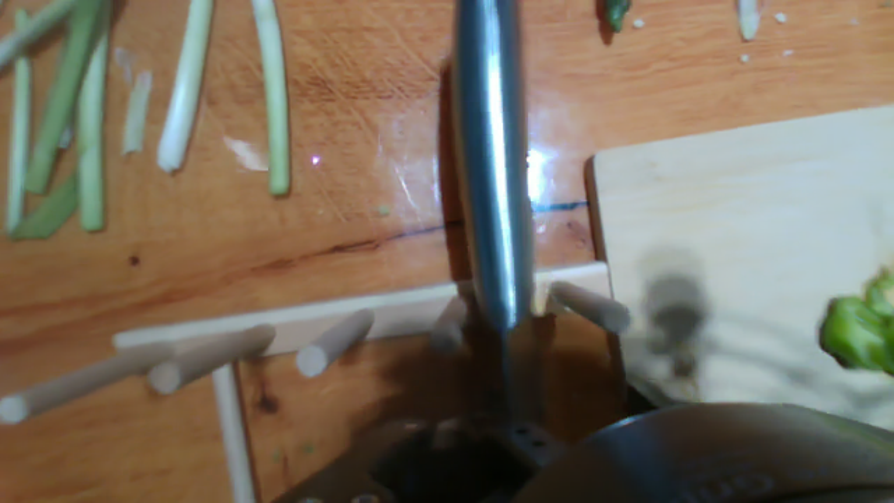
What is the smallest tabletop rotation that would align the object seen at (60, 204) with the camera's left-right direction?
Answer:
Around 43°.
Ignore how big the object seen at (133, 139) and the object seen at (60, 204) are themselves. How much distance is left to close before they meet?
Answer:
Around 2.3 cm.
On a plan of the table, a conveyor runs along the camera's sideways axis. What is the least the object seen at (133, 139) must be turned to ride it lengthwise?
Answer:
Around 80°.
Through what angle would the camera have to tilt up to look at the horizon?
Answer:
Around 88°.
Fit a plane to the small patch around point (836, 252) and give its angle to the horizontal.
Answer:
Around 0°.
